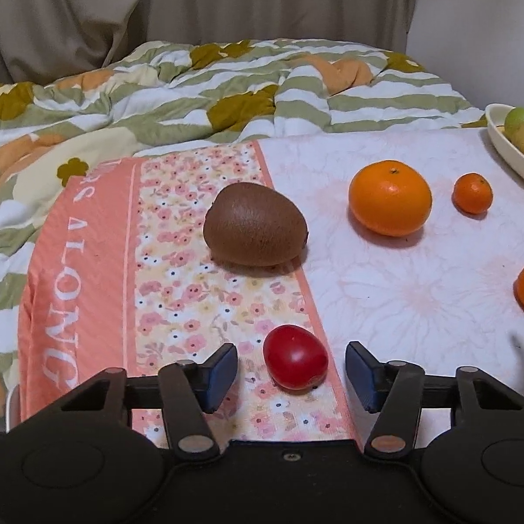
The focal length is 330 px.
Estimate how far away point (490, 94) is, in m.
0.83
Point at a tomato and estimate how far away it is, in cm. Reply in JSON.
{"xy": [295, 356], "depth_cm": 15.1}
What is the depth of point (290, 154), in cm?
27.3
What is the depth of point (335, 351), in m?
0.18
